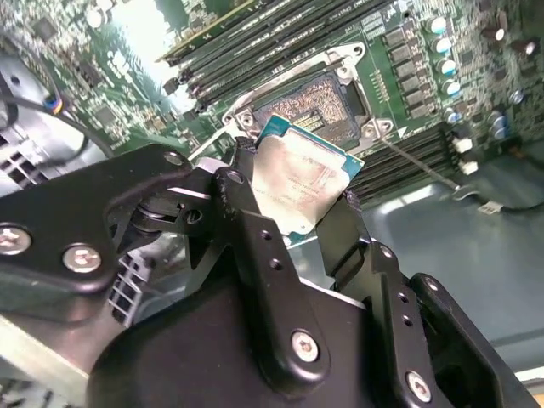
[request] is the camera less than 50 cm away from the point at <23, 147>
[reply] Yes.
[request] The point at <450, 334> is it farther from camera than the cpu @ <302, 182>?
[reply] No.
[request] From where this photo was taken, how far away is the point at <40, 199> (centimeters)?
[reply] Approx. 6.6 cm.
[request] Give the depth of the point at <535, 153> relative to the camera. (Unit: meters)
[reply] Approx. 0.231 m.
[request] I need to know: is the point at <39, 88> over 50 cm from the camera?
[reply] No.
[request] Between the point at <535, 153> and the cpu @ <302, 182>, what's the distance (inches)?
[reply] Approx. 7.6 in.
